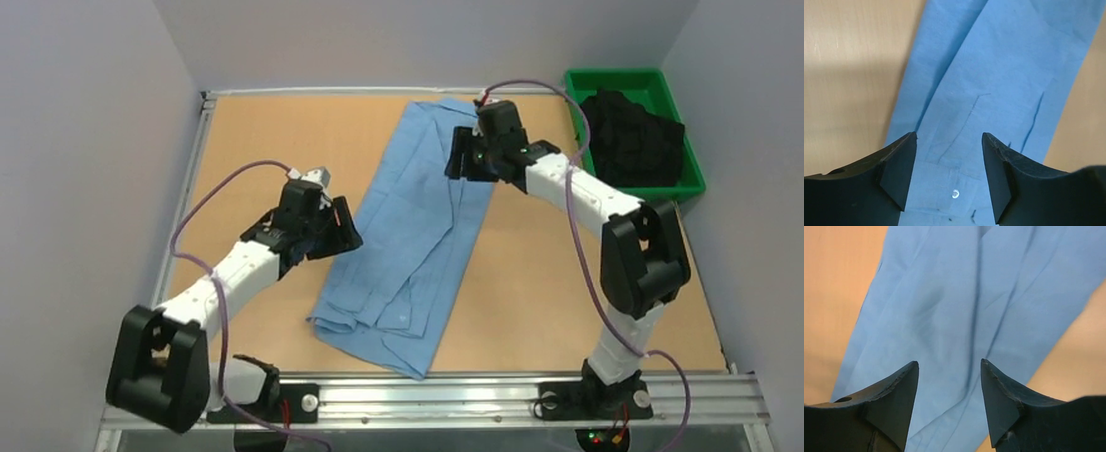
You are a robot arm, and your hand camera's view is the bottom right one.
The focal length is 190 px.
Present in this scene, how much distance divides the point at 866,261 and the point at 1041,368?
0.981ft

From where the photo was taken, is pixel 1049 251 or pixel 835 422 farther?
pixel 1049 251

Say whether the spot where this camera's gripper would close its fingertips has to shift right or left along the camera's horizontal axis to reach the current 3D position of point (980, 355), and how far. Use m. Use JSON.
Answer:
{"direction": "right", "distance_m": 0.037}

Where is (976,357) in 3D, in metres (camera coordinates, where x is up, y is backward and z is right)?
(-0.022, -0.239, 0.027)

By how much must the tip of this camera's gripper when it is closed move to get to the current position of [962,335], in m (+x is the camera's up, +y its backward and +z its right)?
(0.025, -0.091, 0.013)

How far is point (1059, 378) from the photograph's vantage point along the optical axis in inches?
8.75

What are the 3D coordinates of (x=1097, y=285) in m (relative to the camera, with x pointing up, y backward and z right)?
(0.060, -0.201, 0.154)

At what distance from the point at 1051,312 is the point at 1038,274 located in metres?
0.047

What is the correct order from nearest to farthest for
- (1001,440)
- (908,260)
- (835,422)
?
(835,422) < (1001,440) < (908,260)

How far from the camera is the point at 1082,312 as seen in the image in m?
0.208

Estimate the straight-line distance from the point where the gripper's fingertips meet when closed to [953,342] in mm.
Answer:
99

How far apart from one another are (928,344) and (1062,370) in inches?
6.81

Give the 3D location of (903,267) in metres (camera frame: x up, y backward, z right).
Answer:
(0.105, -0.266, -0.075)

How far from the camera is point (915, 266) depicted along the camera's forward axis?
25.8cm

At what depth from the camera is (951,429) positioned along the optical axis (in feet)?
0.899

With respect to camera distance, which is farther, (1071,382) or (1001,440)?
(1071,382)

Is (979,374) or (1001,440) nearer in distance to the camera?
(1001,440)

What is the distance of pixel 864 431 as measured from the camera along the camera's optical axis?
6.2 centimetres

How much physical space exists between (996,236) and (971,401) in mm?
213

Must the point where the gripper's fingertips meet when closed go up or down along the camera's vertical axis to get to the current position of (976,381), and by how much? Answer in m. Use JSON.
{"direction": "down", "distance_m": 0.036}

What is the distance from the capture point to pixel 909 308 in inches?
10.59

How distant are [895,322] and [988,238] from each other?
0.171 metres

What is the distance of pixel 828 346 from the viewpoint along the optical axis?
1.095ft

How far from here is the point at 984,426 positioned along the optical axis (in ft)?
0.844

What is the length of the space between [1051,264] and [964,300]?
10.9 cm

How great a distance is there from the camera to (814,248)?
12.54 inches

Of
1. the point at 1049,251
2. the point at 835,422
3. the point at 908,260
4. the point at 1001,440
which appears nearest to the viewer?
the point at 835,422
